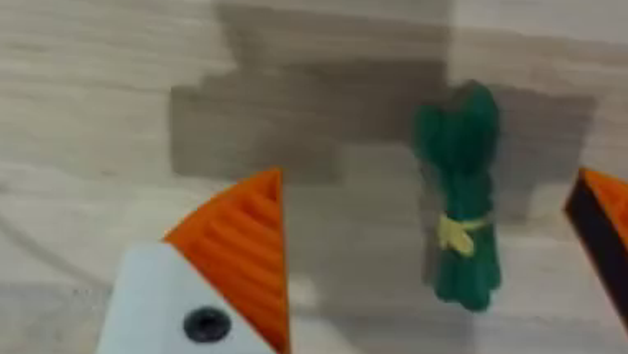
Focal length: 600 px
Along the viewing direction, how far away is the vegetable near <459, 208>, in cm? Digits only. 25.0
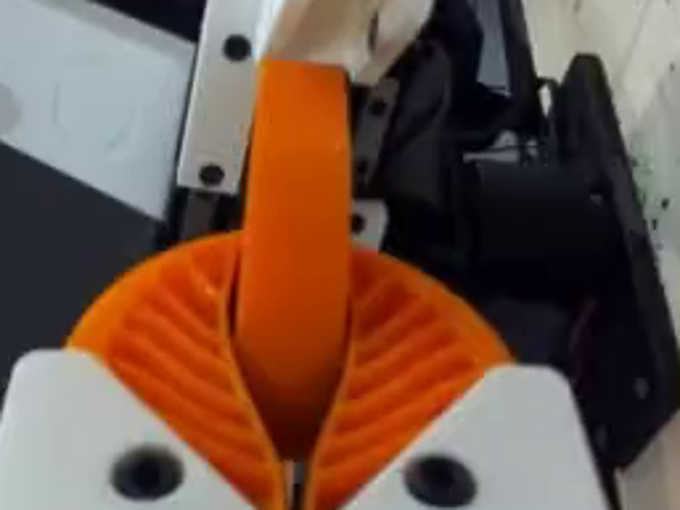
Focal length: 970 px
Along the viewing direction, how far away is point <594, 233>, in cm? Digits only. 42.4
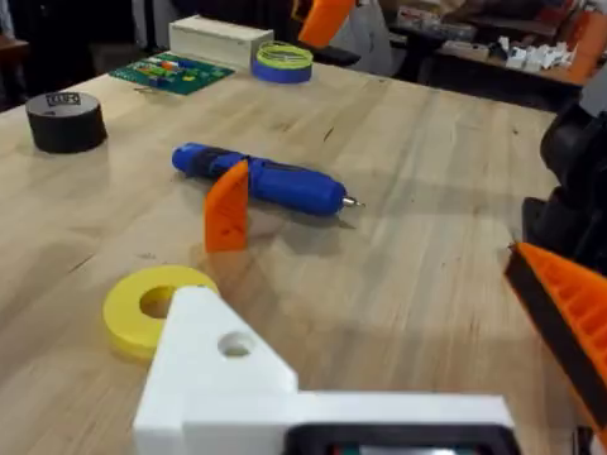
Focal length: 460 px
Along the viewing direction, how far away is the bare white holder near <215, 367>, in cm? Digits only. 12.3
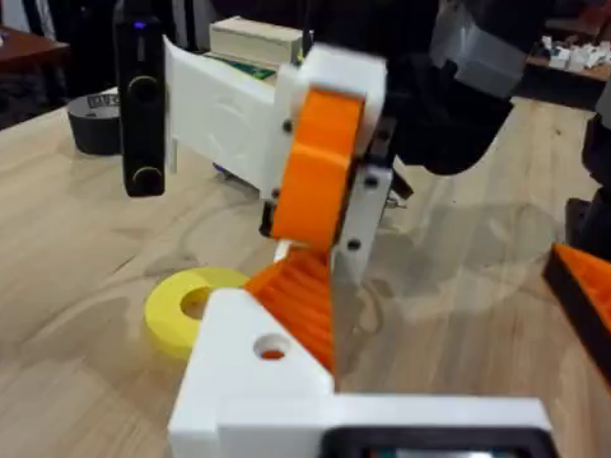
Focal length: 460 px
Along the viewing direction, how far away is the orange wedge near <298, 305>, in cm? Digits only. 16.4
